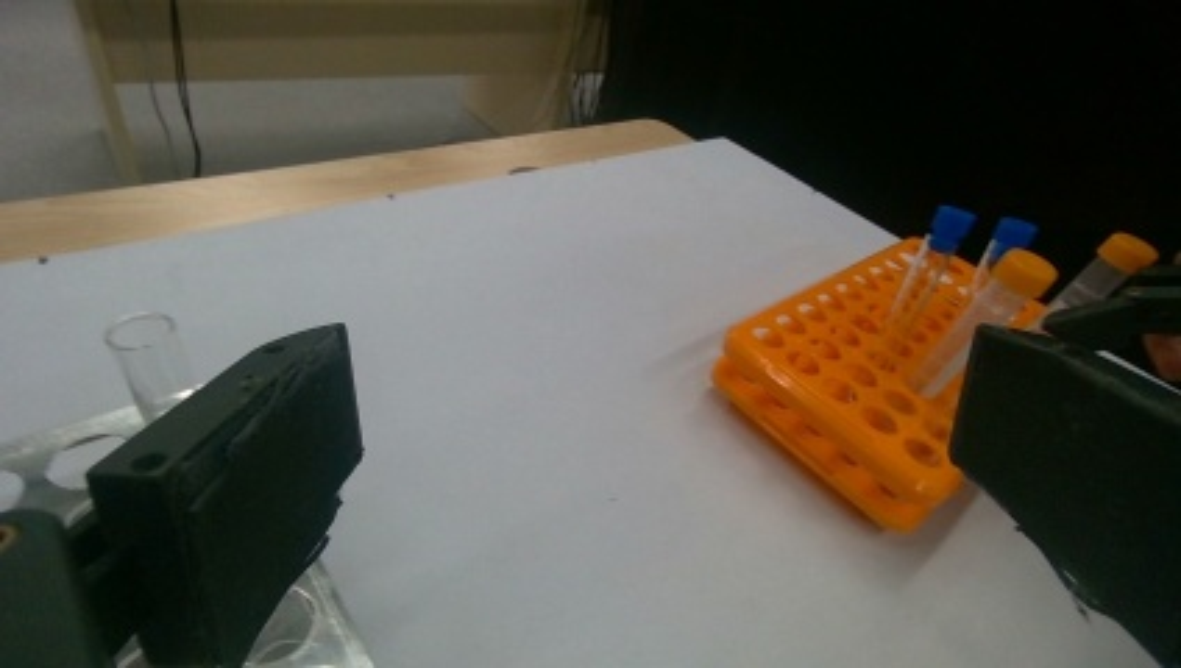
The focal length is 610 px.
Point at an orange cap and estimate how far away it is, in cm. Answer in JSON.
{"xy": [1026, 274], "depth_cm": 25.1}
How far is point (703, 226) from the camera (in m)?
0.50
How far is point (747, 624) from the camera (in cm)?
24.6
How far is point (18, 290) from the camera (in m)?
0.30
